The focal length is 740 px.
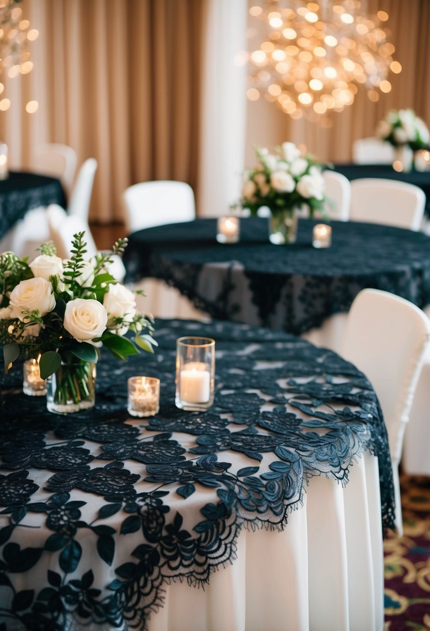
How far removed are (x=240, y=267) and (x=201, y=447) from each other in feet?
5.36

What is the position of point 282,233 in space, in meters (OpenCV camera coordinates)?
(0.32, -0.39, 3.51)

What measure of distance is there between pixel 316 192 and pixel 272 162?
0.81ft

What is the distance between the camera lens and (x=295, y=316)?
3.00 metres

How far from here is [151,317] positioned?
5.62 ft

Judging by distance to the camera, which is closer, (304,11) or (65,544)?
(65,544)

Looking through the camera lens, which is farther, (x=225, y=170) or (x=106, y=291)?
(x=225, y=170)

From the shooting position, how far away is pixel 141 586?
4.13ft

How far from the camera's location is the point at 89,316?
1.49 meters

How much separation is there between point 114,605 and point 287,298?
1893 millimetres

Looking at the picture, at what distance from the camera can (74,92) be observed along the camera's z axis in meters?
8.34

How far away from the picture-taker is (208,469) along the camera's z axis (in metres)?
1.39

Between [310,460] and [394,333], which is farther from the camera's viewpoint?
[394,333]

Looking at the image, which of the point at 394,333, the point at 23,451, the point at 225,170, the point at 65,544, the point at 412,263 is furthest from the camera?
the point at 225,170

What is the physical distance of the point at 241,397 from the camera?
5.81 ft

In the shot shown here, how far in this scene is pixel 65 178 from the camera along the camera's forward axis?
5824 mm

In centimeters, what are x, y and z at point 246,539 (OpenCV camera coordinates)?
(6, 42, 138)

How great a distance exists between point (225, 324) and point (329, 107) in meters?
6.37

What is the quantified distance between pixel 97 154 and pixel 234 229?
5.48 meters

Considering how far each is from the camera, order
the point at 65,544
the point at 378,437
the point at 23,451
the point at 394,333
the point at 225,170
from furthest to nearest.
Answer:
1. the point at 225,170
2. the point at 394,333
3. the point at 378,437
4. the point at 23,451
5. the point at 65,544

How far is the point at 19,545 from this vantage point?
1205 mm

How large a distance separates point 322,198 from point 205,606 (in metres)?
2.30

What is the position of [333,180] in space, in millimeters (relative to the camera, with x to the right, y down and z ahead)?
(772, -878, 4816)
